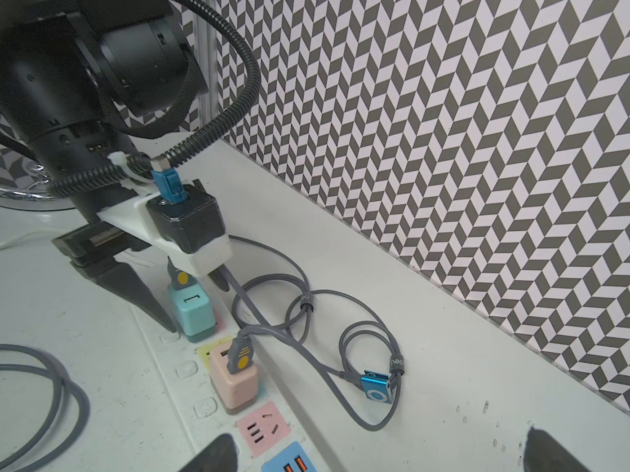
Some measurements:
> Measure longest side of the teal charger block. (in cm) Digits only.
5.4
